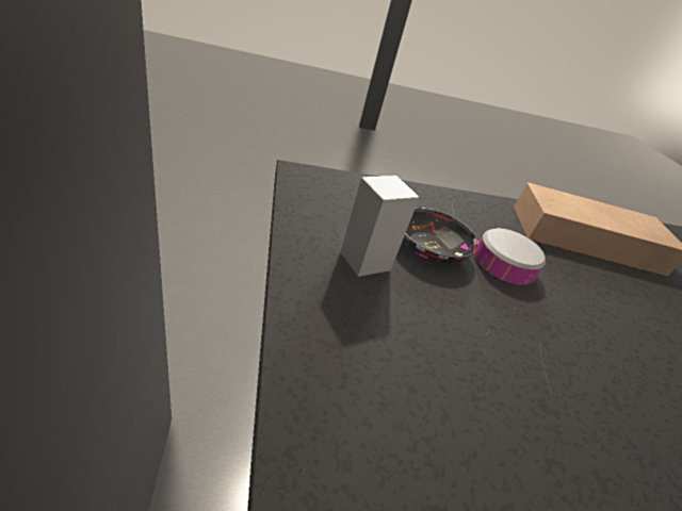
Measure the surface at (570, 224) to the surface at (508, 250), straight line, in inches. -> 6
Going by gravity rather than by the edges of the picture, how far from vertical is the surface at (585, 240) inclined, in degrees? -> 0
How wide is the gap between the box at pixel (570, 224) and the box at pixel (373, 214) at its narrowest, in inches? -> 11
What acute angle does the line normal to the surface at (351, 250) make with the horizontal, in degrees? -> 0
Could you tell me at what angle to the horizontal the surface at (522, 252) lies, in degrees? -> 0
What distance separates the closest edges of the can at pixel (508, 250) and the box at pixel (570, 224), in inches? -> 3
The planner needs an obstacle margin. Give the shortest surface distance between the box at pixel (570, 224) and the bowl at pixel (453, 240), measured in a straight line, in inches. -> 5
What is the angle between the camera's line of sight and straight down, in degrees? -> 53
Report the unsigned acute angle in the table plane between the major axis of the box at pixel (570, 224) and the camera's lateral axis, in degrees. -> 8
